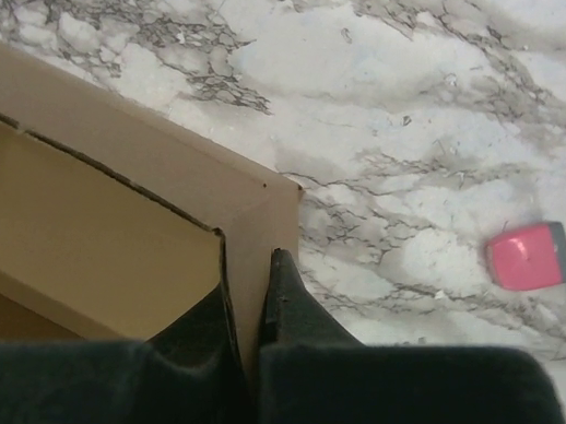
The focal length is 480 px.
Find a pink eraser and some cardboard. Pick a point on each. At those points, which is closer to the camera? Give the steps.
Pink eraser: at (529, 256), depth ≈ 33.2 cm
Cardboard: at (69, 216), depth ≈ 36.6 cm
Depths: 33.2 < 36.6
Answer: pink eraser
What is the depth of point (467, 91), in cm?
35.4
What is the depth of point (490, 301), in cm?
35.3
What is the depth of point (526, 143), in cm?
35.2
